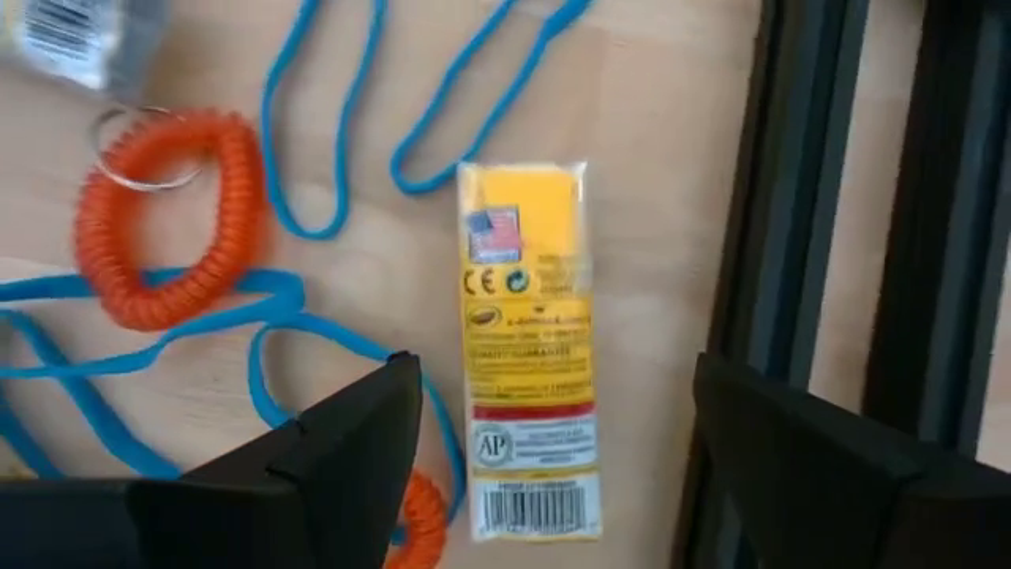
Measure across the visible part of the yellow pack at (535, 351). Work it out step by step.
Actual span ≈ 3.2 cm
Edge pixels: (463, 355), (592, 349)
Span in the image = √((592 - 463)² + (355 - 349)²) = 129 px
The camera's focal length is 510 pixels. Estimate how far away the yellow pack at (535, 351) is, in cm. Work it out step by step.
Distance = focal length × actual span / span in the image = 510 × 3.2 / 129 = 12.7 cm
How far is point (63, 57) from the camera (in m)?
0.109
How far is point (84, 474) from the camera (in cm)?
13.0
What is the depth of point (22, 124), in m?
0.128
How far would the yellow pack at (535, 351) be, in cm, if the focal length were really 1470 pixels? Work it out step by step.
Distance = focal length × actual span / span in the image = 1470 × 3.2 / 129 = 36.5 cm
